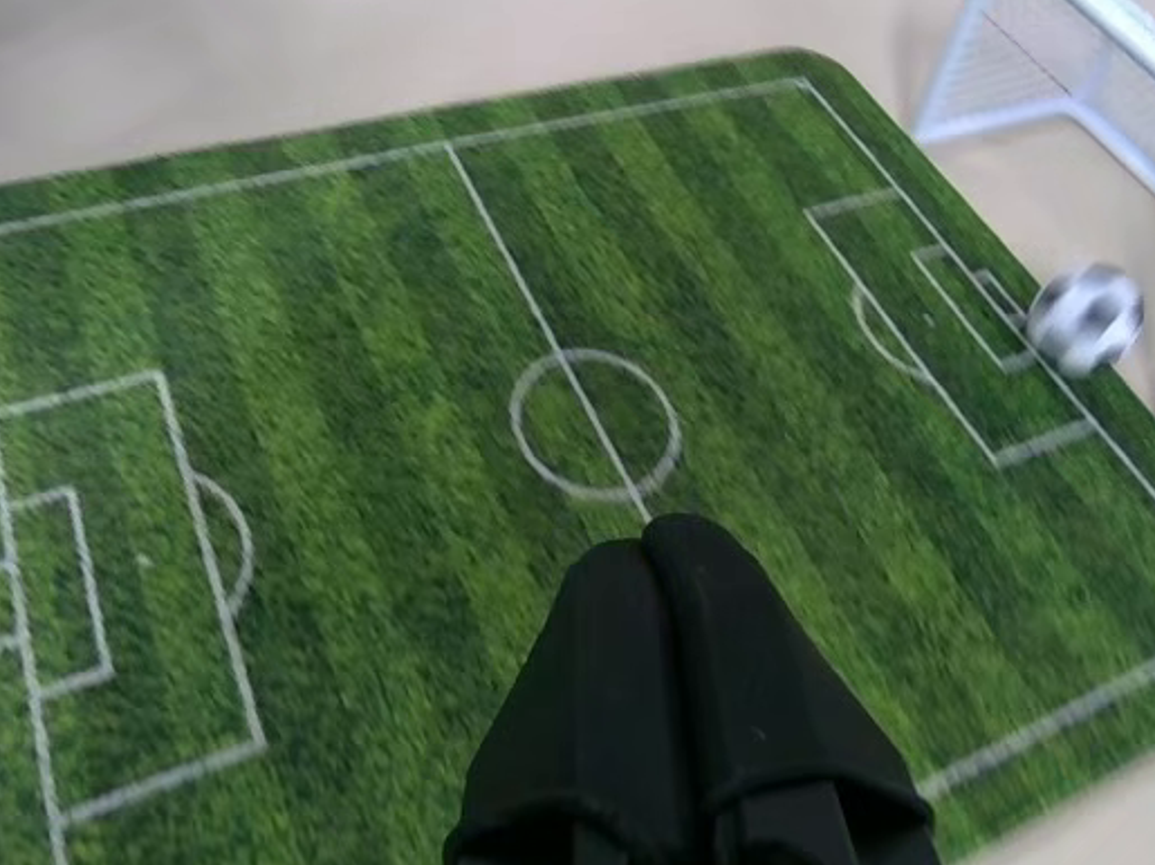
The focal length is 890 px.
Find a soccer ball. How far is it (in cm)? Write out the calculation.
Position in the image: (1084, 319)
Edge pixels: (1050, 283), (1125, 351)
Size in pixels = sqrt((1125 - 1050)^2 + (351 - 283)^2) = 101 px
Real size: about 2.1 cm
Distance from the camera = focal length * real size / size in pixels = 890 * 2.1 / 101 = 18.5 cm
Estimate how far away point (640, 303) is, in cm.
19.3
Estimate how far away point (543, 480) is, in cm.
16.7
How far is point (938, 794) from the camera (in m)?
0.14
